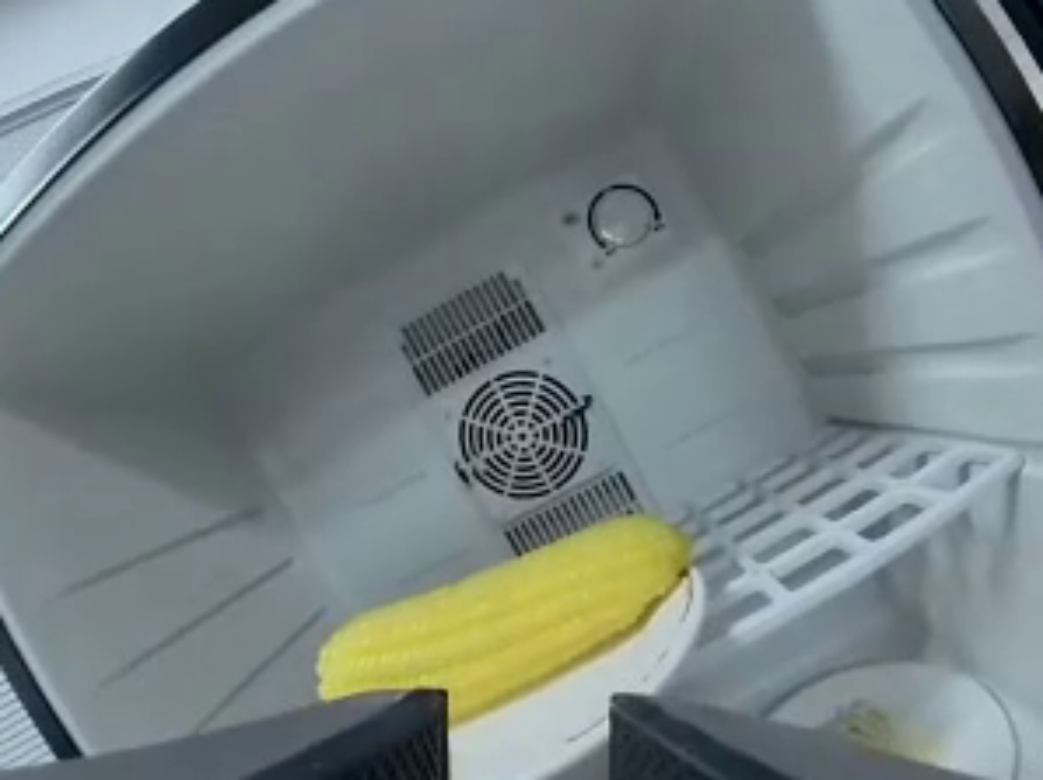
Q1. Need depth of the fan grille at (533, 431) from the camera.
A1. Roughly 318 millimeters.

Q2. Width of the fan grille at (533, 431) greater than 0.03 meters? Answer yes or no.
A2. Yes.

